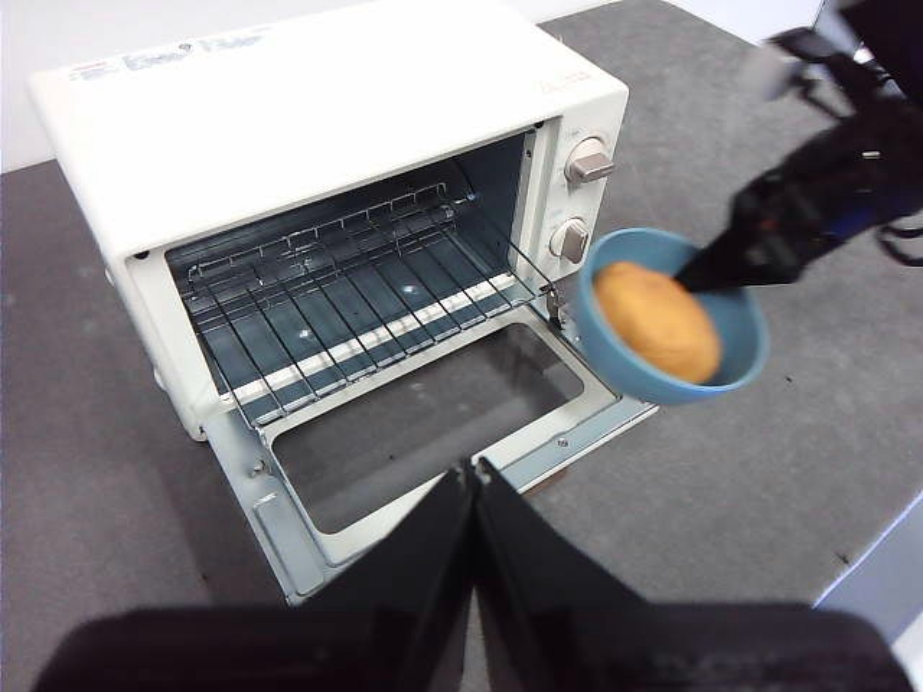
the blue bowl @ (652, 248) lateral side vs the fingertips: right
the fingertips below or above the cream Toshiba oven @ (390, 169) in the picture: below
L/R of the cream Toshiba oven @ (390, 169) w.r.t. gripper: left
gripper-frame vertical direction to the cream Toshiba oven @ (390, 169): up
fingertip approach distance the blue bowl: 35.8 cm
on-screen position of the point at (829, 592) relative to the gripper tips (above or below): below
